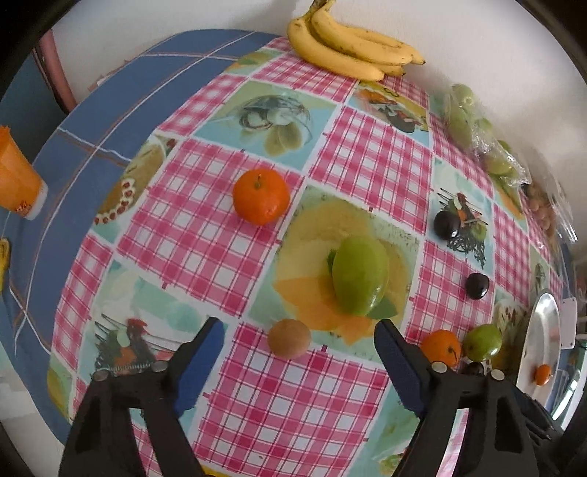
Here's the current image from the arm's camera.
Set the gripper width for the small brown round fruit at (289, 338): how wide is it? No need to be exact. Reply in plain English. Measured across, the small brown round fruit at (289, 338) comes to 3 cm.
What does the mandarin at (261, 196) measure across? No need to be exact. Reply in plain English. The estimated width of the mandarin at (261, 196) is 4 cm.
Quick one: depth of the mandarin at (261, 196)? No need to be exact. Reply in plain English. From the lens, the mandarin at (261, 196) is about 14 cm away.
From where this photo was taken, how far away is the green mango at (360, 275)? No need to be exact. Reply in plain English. The green mango at (360, 275) sits 14 cm from the camera.
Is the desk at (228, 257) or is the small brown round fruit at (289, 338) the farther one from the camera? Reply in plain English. Between the small brown round fruit at (289, 338) and the desk at (228, 257), the one that lies farther from the camera is the desk.
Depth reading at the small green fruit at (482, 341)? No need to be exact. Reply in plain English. The small green fruit at (482, 341) has a depth from the camera of 14 cm.
